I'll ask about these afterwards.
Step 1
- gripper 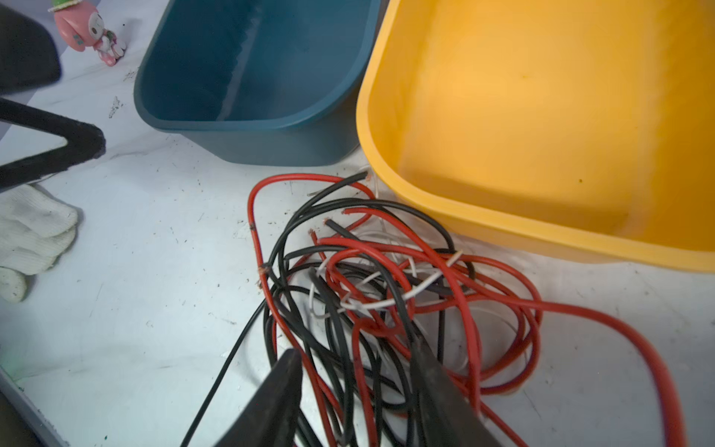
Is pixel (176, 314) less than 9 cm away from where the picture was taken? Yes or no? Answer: no
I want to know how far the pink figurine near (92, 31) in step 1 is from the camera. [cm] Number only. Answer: 28
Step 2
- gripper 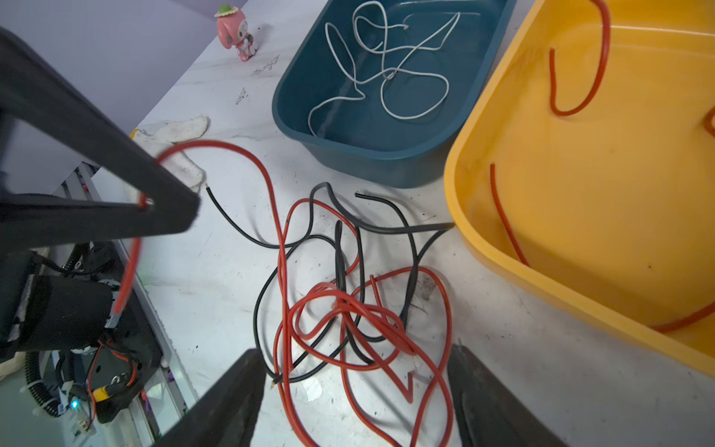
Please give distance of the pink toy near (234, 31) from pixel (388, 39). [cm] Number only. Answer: 22
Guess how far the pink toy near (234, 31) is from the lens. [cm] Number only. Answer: 34
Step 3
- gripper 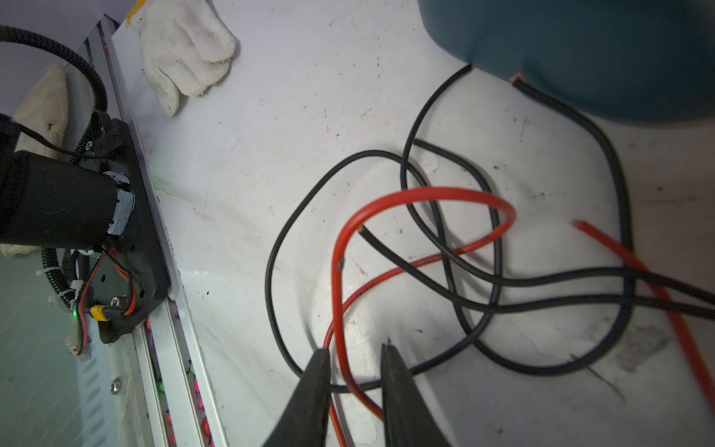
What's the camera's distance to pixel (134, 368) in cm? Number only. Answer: 18
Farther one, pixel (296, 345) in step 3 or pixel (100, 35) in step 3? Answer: pixel (100, 35) in step 3
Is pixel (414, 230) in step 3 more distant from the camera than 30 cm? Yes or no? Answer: no
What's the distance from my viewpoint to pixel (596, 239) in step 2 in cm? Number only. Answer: 16
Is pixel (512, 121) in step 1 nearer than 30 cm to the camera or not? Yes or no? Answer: yes
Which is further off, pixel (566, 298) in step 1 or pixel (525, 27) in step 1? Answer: pixel (525, 27) in step 1
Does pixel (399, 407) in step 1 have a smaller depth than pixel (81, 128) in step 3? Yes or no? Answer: yes
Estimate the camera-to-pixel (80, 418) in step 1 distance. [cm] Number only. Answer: 18
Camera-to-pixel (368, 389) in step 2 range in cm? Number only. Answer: 17
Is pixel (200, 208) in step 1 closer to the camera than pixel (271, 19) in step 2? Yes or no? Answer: yes
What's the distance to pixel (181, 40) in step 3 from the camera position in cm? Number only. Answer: 22
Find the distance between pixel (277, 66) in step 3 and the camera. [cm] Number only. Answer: 19
